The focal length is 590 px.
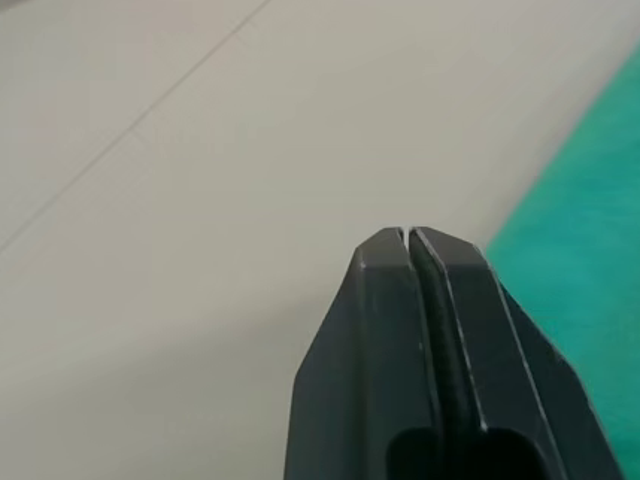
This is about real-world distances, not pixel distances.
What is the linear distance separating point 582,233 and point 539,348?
6.9cm

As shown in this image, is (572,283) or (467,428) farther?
(572,283)

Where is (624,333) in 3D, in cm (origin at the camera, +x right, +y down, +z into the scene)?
(5.7, 1.7, 10.8)

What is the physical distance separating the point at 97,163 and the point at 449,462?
25.3 cm

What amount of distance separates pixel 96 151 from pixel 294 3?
130 millimetres

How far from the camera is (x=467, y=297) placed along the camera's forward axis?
0.069 metres

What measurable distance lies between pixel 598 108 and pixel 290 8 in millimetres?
197

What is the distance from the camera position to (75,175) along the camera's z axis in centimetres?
27.8

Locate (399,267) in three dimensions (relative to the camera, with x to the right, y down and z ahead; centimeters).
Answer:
(1.0, 0.3, 7.6)

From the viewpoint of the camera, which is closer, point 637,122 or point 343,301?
point 343,301

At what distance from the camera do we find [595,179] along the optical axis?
137mm

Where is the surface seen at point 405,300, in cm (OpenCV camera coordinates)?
(1.0, 0.7, 7.1)

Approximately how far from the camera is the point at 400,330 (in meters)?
0.067

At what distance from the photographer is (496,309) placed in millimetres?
69

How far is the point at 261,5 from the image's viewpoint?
0.321m

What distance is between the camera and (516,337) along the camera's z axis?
0.066m

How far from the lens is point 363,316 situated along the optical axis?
6.9 cm

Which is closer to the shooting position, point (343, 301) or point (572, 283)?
point (343, 301)

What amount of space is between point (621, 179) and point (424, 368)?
10.1cm

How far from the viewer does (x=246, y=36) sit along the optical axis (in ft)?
1.003
